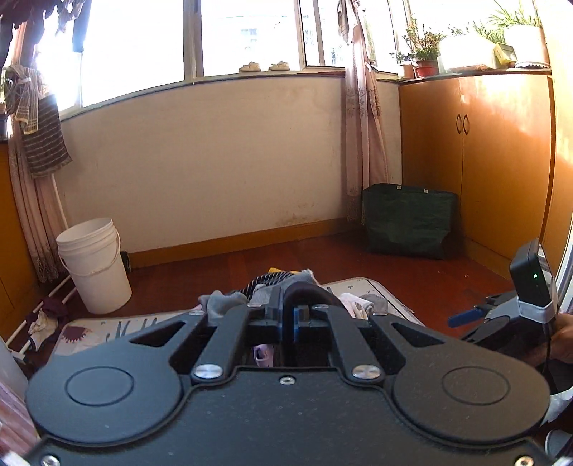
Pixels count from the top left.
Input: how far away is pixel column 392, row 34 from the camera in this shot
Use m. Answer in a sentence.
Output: The camera's distance to pixel column 392, row 34 comes out to 1.42 meters.
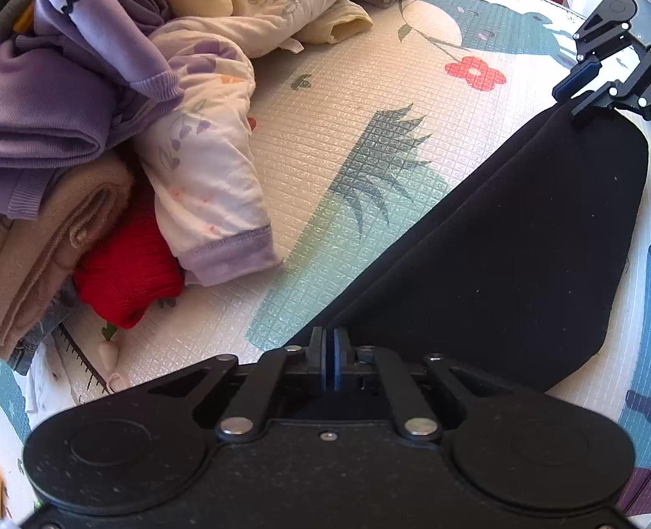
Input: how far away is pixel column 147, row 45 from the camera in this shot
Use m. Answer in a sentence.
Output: The camera's distance to pixel column 147, row 45 comes out to 0.12 meters.
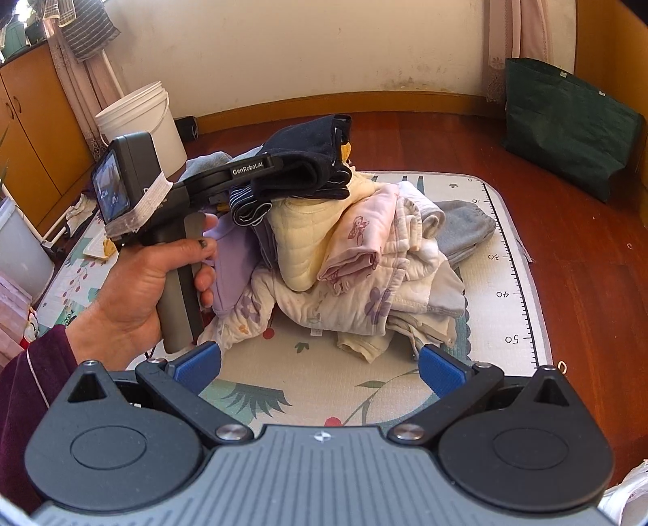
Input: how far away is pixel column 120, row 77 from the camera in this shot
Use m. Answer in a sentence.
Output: The camera's distance to pixel column 120, row 77 comes out to 1.11 meters.
